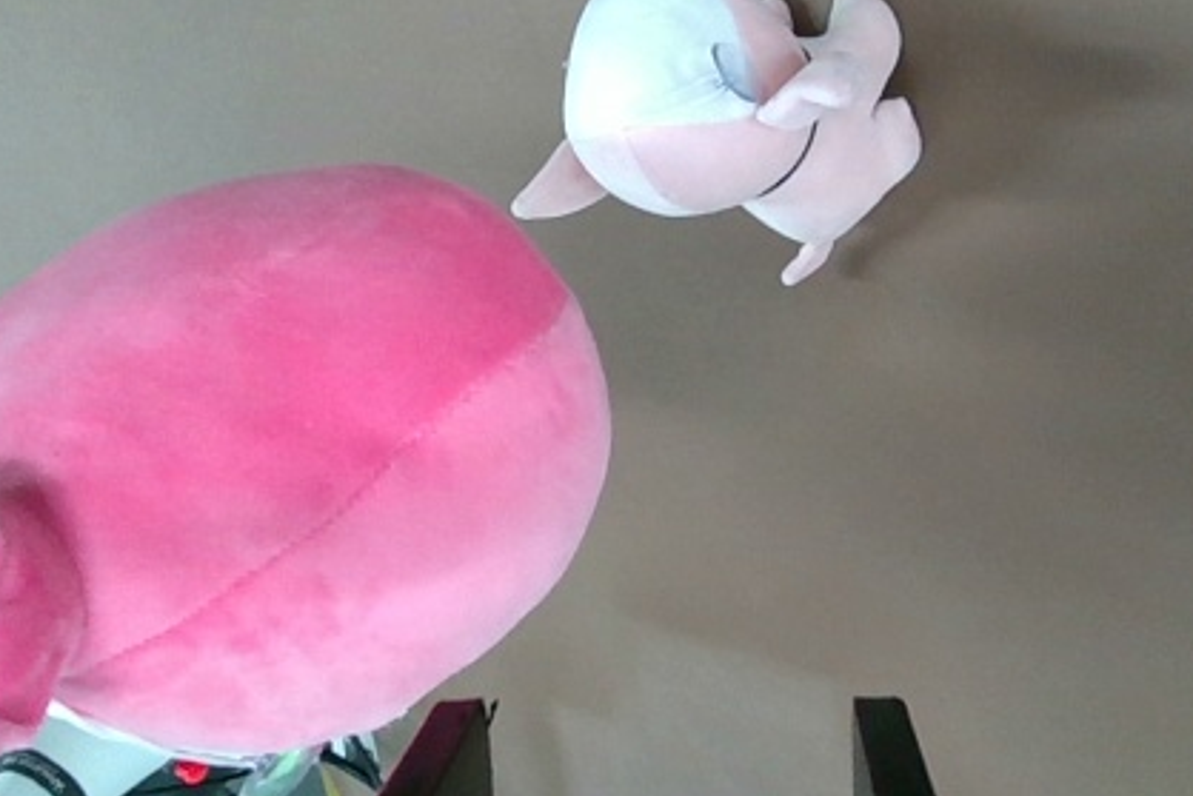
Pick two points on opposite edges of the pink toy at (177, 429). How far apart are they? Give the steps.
Actual span ~ 12.1 cm
Edges: (135, 214), (241, 754)
Apparent span = sqrt((241 - 135)**2 + (754 - 214)**2) = 550 px
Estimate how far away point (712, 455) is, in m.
0.71
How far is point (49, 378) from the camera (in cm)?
21.5
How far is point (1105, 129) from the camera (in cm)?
50.6
